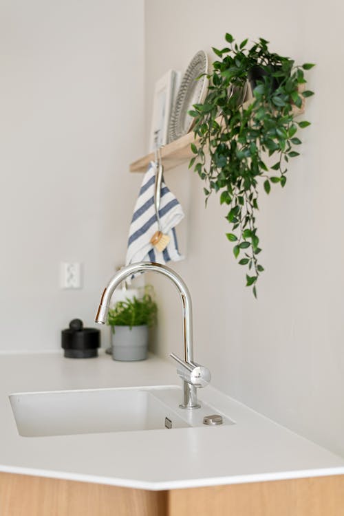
The real-world distance between the decorative woven plate near (189, 96) and the hanging green plant near (247, 135) is approximately 0.7 m.
The real-world distance between the black canister near (80, 340) and the white striped towel near (151, 222) is approximately 0.5 m.
The physical length of the decorative woven plate comes to roughly 0.3 m.
The maximum extent of the white sink basin near (104, 410) is roughly 0.6 m.
In the real world, the longest dimension of the hanging green plant near (247, 135) is about 0.6 m.
